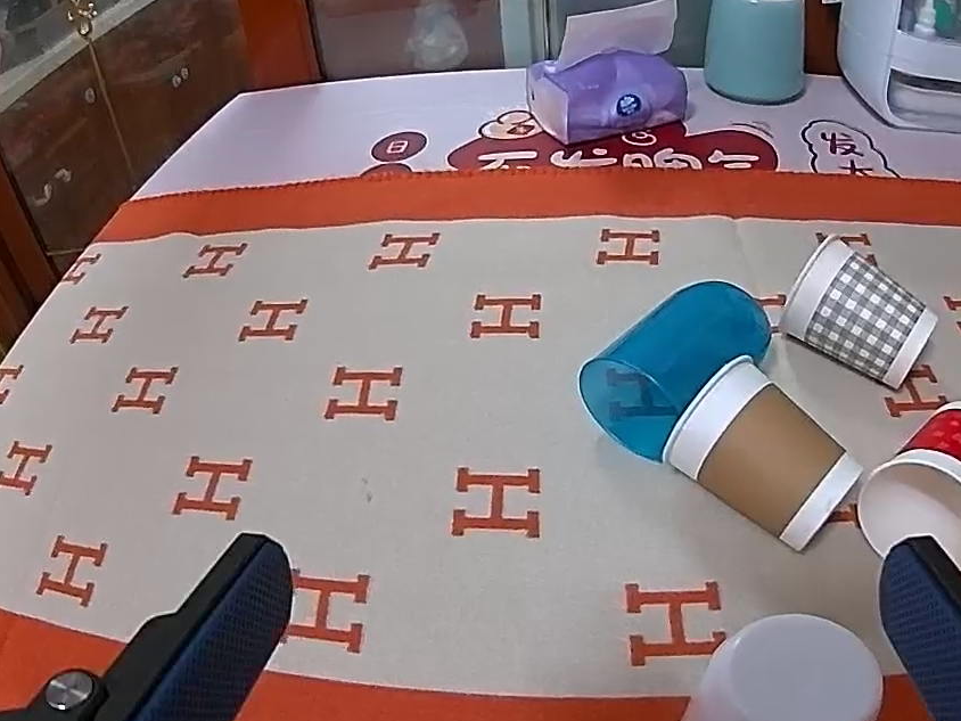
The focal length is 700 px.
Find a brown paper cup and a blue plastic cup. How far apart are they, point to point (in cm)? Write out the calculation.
Brown paper cup: pixel (764, 456), depth ≈ 31.7 cm
Blue plastic cup: pixel (673, 365), depth ≈ 35.9 cm
Offset across the image ≈ 5.6 cm
Depth offset = 35.9 − 31.7 = 4.2 cm
Total distance = √(offset across the image² + depth offset²) = √(5.6² + 4.2²) = 7.0 cm
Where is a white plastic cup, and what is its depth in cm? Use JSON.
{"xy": [781, 706], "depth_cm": 19.9}
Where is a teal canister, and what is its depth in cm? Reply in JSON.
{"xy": [755, 34], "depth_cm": 67.0}
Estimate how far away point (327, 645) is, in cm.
30.5
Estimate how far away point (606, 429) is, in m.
0.399
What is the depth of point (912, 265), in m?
0.508
